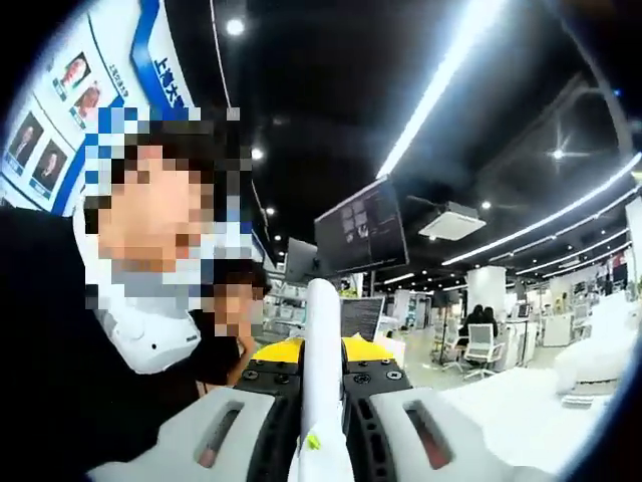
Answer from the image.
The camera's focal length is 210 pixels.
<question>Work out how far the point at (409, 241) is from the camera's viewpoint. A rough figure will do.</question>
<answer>I'd say 170 in.</answer>
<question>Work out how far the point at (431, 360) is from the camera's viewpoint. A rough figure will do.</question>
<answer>I'd say 141 in.</answer>
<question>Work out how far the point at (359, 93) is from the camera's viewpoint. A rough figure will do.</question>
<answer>I'd say 67 in.</answer>
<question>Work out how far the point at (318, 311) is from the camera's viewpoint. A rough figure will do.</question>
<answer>I'd say 4 in.</answer>
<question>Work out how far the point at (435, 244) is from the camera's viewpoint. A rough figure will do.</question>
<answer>I'd say 167 in.</answer>
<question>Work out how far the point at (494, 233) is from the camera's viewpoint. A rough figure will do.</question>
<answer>I'd say 132 in.</answer>
